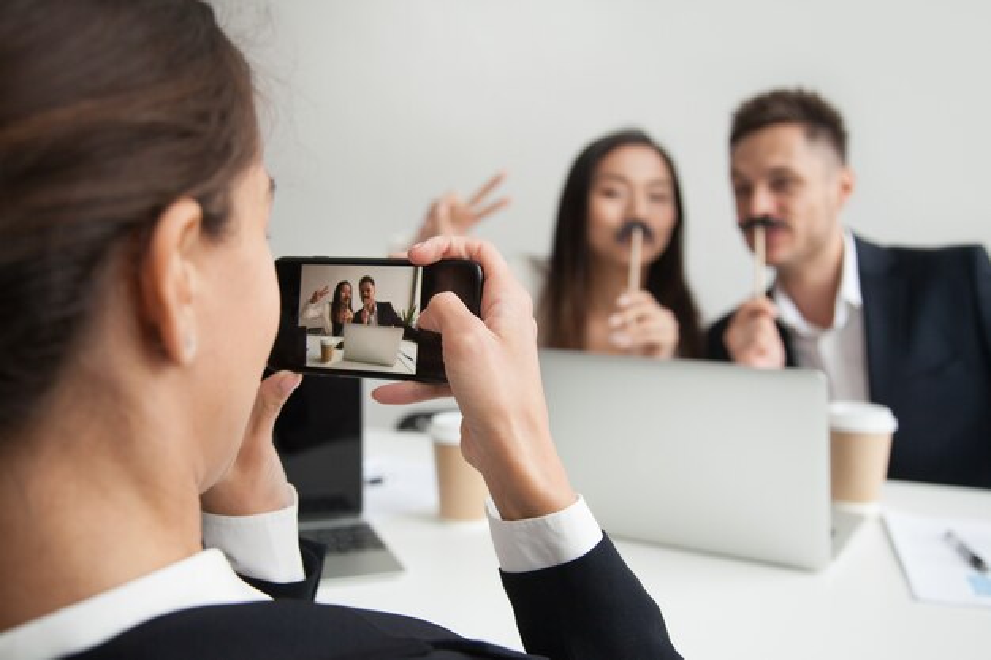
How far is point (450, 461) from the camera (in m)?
1.12
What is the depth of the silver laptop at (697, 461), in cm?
102.0
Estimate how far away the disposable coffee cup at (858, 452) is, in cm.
117.4
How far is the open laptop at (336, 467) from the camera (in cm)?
112.2
